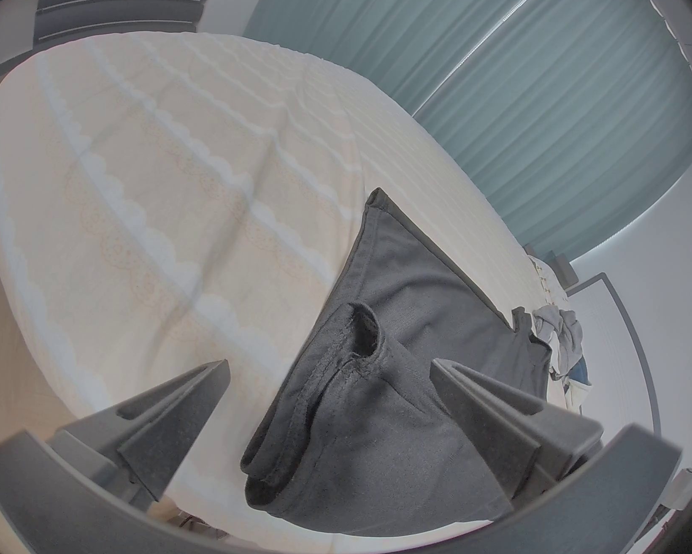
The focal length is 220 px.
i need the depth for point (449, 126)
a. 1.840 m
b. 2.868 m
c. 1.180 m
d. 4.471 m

c. 1.180 m

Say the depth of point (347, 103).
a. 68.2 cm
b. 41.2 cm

b. 41.2 cm

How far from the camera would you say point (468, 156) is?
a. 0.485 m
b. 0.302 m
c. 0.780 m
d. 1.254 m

d. 1.254 m

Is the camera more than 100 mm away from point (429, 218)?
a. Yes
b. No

a. Yes

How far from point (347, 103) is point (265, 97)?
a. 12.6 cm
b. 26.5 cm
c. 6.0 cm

b. 26.5 cm

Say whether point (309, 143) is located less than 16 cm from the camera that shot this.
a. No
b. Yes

a. No

